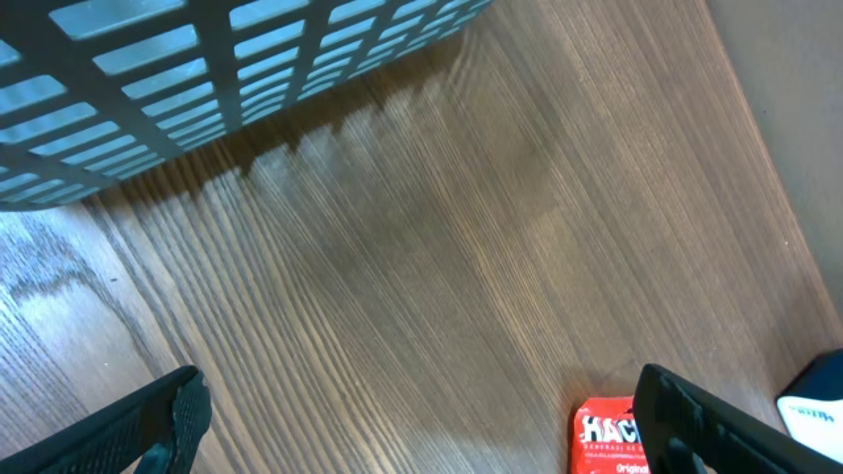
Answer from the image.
The gripper's remaining advance to be level with the red snack packet is 17.1cm.
Relative to the gripper, the red snack packet is on the right.
